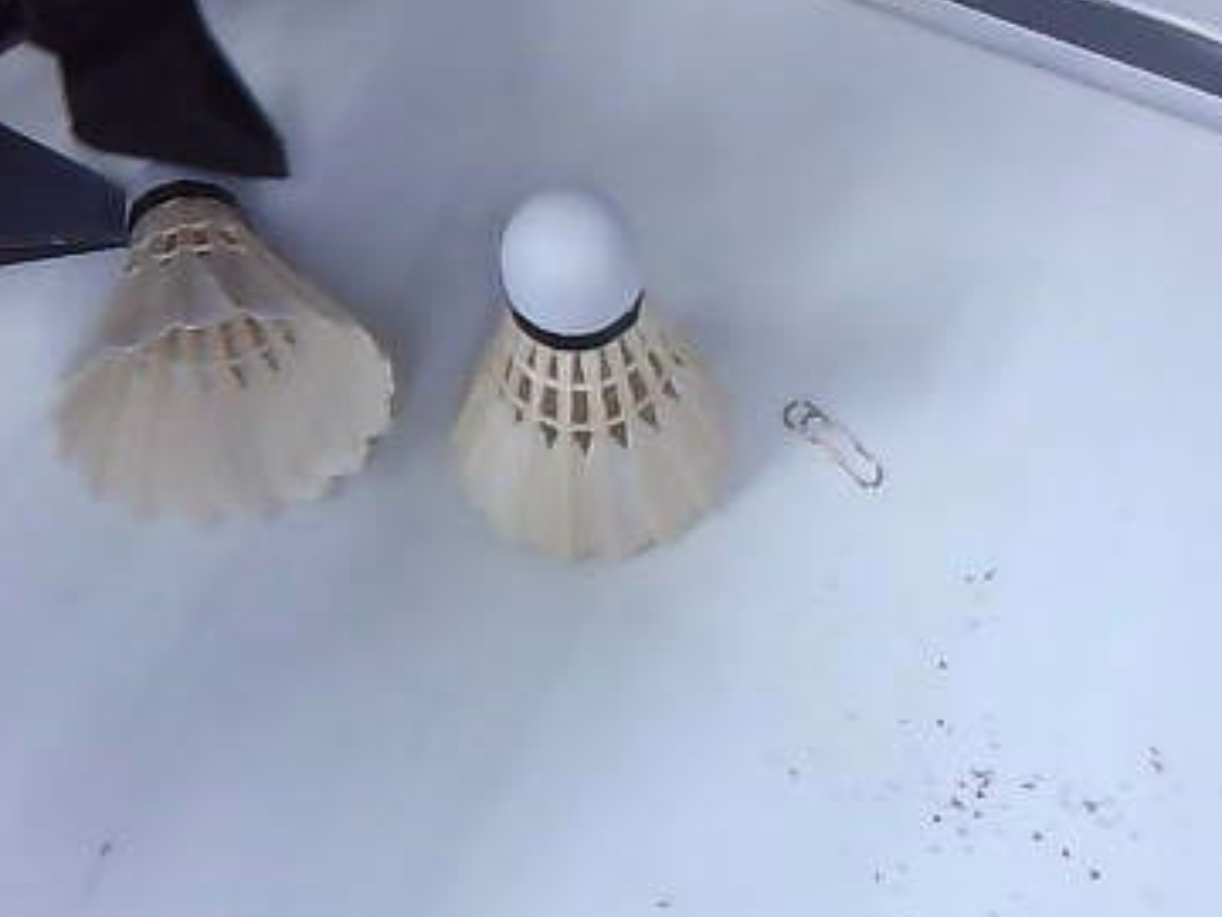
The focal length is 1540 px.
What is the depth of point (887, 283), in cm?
37.5
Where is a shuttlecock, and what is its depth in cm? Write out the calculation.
Location: (229, 392)
Edge pixels: (96, 490), (302, 278)
Apparent span = √((302 - 96)² + (490 - 278)²) = 296 px
Physical span ≈ 6.4 cm
Depth = focal length × physical span / apparent span = 1540 × 6.4 / 296 = 33.3 cm
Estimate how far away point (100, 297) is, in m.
0.364
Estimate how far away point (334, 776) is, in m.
0.317
